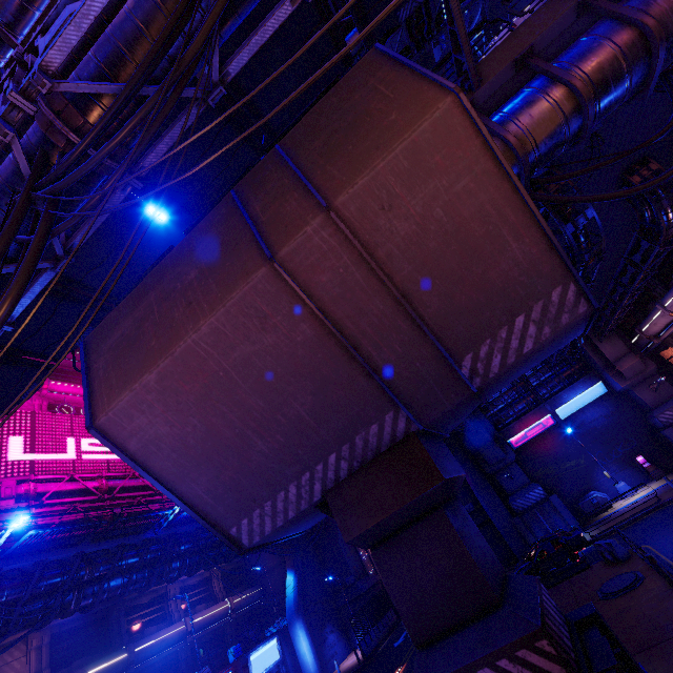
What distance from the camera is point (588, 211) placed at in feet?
36.8

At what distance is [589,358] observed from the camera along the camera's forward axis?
28.7 meters

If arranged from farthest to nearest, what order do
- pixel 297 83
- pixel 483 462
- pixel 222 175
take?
1. pixel 483 462
2. pixel 222 175
3. pixel 297 83

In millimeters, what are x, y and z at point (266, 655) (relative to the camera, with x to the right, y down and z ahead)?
(-5504, 25119, 26484)

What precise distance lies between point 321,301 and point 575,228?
10023 mm

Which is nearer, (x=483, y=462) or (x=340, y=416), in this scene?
(x=340, y=416)

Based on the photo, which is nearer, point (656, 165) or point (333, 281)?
point (333, 281)

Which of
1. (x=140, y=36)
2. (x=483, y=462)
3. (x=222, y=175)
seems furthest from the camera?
(x=483, y=462)

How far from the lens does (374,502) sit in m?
7.55

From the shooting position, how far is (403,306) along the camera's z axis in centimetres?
676

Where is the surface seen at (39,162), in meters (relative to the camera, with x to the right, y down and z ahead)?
(-5.59, -3.27, 6.33)

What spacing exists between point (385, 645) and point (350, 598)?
18.5ft

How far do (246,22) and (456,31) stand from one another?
689cm

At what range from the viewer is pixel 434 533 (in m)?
7.17

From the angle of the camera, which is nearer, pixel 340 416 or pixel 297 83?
pixel 340 416

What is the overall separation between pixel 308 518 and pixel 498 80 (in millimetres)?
12126

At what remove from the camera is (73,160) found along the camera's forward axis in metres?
5.74

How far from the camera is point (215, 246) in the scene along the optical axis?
7.56m

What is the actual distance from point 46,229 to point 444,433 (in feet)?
32.9

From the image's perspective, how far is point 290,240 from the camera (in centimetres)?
646

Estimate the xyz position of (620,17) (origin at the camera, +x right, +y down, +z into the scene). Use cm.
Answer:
(567, -636, 670)

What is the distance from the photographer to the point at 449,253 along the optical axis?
6441 mm

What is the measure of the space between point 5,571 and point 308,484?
15496 millimetres
